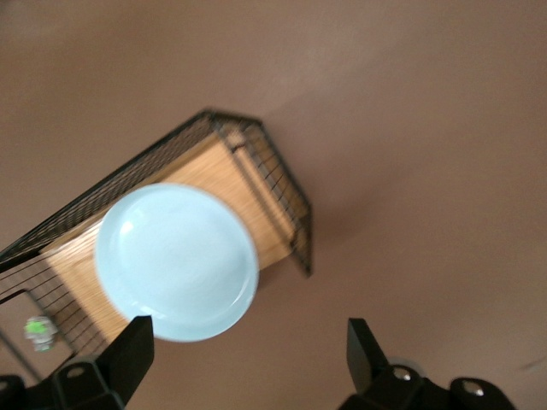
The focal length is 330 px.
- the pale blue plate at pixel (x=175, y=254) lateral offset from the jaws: left: 3.9 in
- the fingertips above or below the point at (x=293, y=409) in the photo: above
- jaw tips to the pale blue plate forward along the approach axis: 8.1 in
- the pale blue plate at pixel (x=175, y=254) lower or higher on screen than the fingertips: higher
